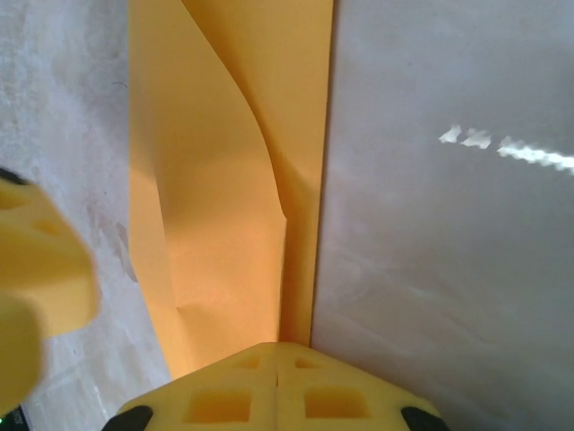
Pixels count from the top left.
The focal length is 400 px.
### Given the spot at (163, 408) and the spot at (259, 347), return the one farther from the camera.
Options: the spot at (163, 408) | the spot at (259, 347)
the spot at (259, 347)

### What's the camera's distance to the spot at (418, 136)?
Options: 118 millimeters | 67 millimeters
67 millimeters

### Is the spot at (102, 372) more than 120 millimeters from where the picture was taken?
Options: No | Yes
Yes

### Compute the depth of the spot at (265, 328) in camera coordinates.
Options: 55 millimeters | 98 millimeters
98 millimeters

### What's the 3D distance the spot at (102, 372) to the spot at (99, 325)?
Options: 26 millimeters | 47 millimeters | 14 millimeters | 87 millimeters
26 millimeters

